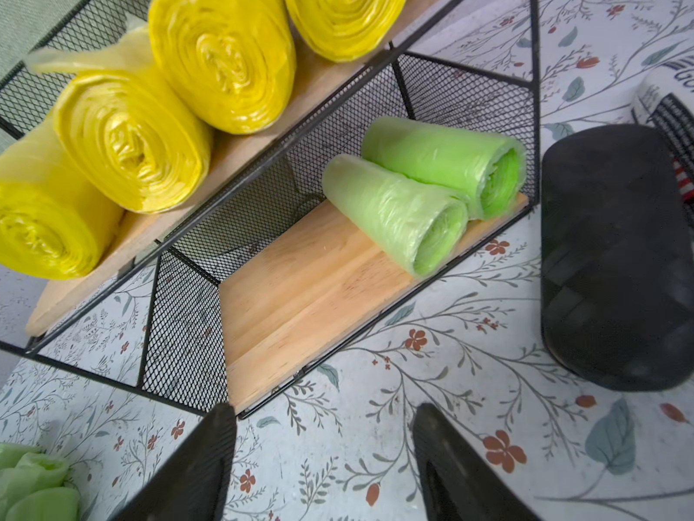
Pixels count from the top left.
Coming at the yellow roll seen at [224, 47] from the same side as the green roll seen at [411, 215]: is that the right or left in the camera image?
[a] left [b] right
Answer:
b
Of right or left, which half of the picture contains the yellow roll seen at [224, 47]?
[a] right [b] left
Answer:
b
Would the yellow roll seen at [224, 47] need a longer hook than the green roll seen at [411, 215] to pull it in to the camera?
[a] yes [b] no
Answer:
b
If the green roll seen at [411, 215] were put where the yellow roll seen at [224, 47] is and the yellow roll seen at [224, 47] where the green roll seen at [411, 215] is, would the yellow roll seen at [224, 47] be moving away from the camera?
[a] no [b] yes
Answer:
b
